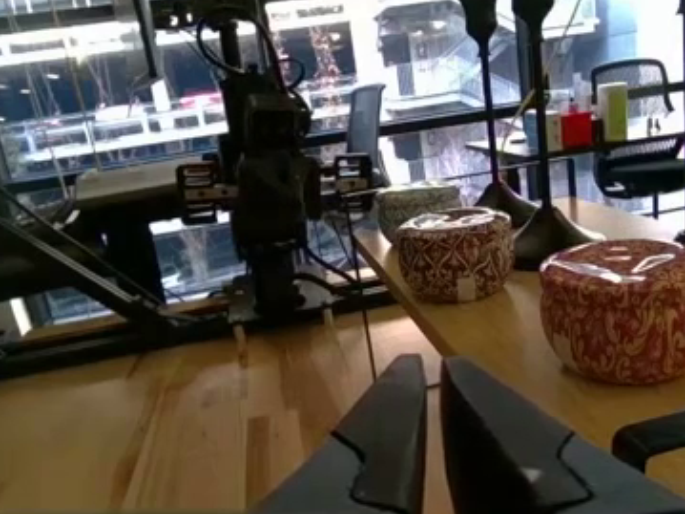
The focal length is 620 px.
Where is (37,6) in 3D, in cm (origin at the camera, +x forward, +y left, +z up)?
(309.5, 146.2, 120.1)

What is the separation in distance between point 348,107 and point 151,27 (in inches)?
83.20

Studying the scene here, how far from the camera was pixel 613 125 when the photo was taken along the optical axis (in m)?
2.464

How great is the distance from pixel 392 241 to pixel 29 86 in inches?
129.16

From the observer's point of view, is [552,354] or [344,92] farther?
[344,92]

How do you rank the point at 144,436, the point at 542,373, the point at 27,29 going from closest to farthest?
the point at 542,373 < the point at 144,436 < the point at 27,29

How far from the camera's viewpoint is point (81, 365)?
0.748m

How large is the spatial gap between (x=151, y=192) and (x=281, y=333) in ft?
1.643

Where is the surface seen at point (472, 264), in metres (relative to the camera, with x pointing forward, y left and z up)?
(0.319, -0.068, -0.004)

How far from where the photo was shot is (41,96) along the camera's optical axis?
126.49 inches

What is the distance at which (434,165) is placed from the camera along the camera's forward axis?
3.596m

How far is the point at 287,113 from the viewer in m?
0.601

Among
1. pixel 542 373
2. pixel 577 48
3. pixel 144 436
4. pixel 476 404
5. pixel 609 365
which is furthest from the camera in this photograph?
pixel 577 48

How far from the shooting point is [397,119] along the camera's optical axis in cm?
349.5

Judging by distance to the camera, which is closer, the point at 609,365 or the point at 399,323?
the point at 609,365

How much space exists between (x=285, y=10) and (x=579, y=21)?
5.284ft

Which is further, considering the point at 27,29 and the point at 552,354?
the point at 27,29

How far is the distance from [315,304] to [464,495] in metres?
0.691

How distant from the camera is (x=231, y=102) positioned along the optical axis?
24.92 inches

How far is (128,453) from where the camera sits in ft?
1.747

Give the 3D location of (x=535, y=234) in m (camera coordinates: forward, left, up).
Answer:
(0.366, -0.116, 0.014)

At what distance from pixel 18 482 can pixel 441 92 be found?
3.264 meters

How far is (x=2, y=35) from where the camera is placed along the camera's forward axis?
3110 millimetres
